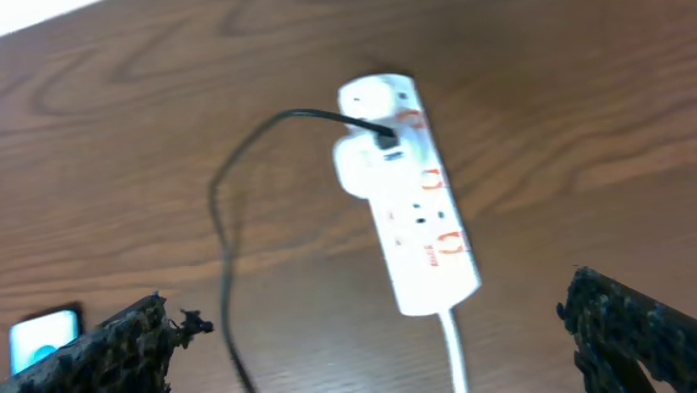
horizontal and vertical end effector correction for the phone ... Left: 30 centimetres and down: 23 centimetres.
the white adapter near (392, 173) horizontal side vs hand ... Right.
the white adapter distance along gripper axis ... 21 centimetres.
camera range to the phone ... 38 centimetres.
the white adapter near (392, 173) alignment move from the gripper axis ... Right: 3 centimetres and down: 6 centimetres.
